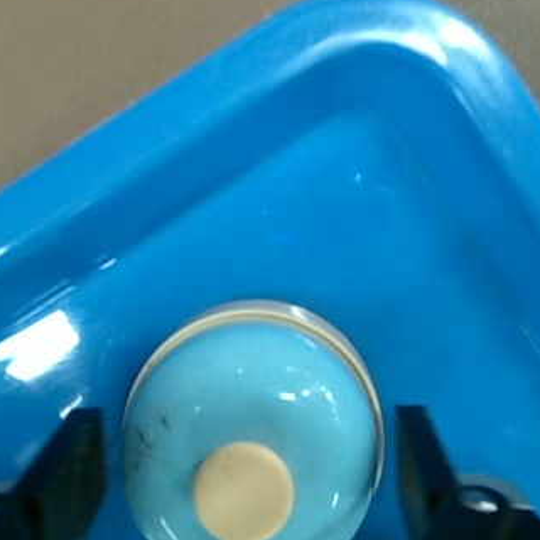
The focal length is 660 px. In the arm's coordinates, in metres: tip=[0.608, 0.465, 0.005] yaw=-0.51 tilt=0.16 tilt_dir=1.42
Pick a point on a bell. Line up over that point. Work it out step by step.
Bell: pixel (250, 444)
Going straight down, the gripper lands at: (247, 431)
Gap right in the picture: about 0.005 m
Gap up in the picture: about 0.008 m
Picture right, in the arm's axes = (cos(yaw), sin(yaw)) = (cos(-0.51), sin(-0.51)) = (0.873, -0.488)
Picture up, in the arm's axes = (-sin(yaw), cos(yaw)) = (0.488, 0.873)
Move = gap right * picture right + gap up * picture up = 0.005 * (0.873, -0.488) + 0.008 * (0.488, 0.873) = (0.008, 0.005) m
Goal = tip + move = (0.608, 0.465) + (0.008, 0.005) = (0.616, 0.470) m
Length of the move = sqrt(0.008^2 + 0.005^2) = 0.009 m
Already lined up (within 0.02 m)? 0.009 < 0.02, so yes
